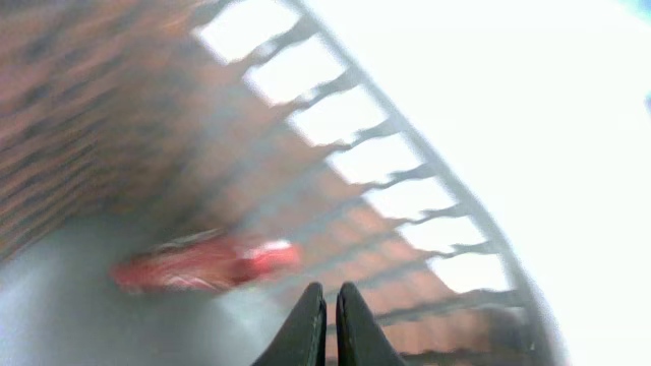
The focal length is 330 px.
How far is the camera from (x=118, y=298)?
0.863 ft

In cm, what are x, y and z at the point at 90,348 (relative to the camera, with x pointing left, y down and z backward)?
(17.4, 12.1, -24.0)

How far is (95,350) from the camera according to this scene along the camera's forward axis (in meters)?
0.241

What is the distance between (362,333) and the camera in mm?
64

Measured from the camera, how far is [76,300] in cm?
24.7

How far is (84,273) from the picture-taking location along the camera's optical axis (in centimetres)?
25.6

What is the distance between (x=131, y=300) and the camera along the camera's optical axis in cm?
26.8

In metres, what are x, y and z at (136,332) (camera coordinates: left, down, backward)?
(0.151, 0.119, -0.259)

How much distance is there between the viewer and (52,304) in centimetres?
23.8

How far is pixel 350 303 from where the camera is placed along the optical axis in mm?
78

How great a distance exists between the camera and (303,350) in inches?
2.32
